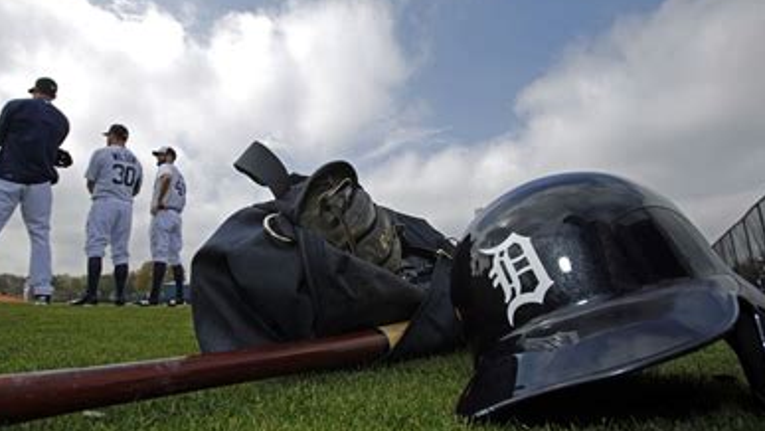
Between the navy baseball helmet at pixel [605, 299] and the helmet brim at pixel [599, 343], how far is it? Measure in metres. Number only.
Answer: 0.094
What's the real length of the helmet brim at pixel [599, 343], longest dimension? Measure in metres. Number only.
Answer: 0.225
Which of the helmet brim at pixel [599, 343] or the navy baseball helmet at pixel [605, 299] is the shorter distance from the camera?
Answer: helmet brim
